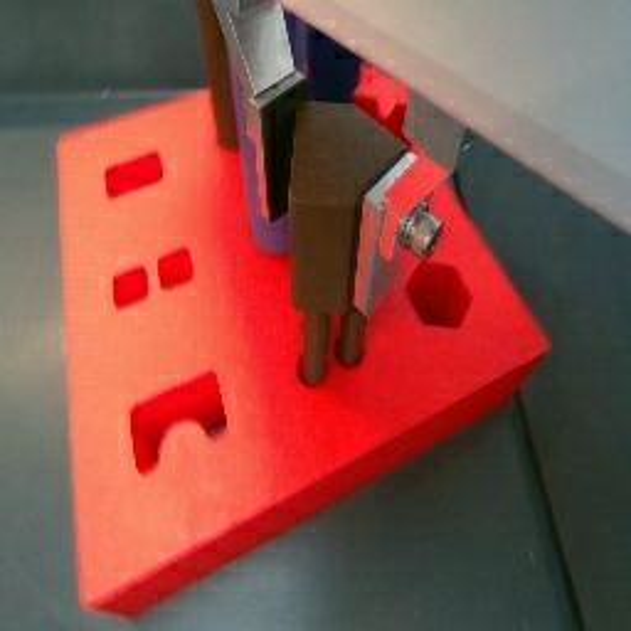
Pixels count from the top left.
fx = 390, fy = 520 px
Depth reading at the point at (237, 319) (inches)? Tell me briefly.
Somewhere near 7.9 in.
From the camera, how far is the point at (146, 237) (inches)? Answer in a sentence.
It's 8.9 in away.
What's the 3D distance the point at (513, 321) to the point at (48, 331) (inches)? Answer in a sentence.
That's roughly 11.4 in.
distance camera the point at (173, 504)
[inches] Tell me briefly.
6.4 in or so.
